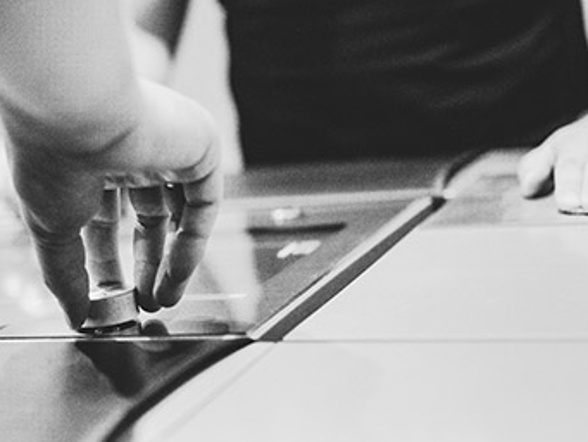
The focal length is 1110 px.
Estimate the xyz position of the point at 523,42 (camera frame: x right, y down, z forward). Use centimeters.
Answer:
(29, -23, 148)

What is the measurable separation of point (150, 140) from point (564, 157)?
1.86 feet

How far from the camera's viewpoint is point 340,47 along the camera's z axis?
1489 millimetres

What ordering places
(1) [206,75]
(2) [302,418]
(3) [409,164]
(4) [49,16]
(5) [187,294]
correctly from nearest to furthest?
(4) [49,16] < (2) [302,418] < (5) [187,294] < (3) [409,164] < (1) [206,75]

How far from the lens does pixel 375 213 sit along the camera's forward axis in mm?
1024

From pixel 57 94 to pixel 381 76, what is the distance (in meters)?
1.06

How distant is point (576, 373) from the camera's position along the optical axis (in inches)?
21.6

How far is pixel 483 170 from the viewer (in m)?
1.21

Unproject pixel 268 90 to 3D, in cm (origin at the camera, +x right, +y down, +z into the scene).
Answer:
(-4, -18, 156)

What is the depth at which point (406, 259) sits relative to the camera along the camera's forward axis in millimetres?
832

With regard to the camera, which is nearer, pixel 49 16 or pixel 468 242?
pixel 49 16

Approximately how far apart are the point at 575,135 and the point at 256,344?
0.51m

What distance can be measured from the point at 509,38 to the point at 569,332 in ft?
3.06

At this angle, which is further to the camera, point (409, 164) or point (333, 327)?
point (409, 164)

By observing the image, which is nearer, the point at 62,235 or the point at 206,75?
the point at 62,235

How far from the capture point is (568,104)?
5.11 ft

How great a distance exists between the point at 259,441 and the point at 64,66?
0.62 feet

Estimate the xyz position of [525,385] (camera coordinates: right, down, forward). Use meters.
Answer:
(0.11, 0.08, 0.54)

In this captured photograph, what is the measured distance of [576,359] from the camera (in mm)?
570

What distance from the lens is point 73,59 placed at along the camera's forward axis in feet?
1.44

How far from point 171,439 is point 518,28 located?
1.10 metres

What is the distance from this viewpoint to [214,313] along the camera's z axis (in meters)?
0.73

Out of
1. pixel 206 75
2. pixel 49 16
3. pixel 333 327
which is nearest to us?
pixel 49 16
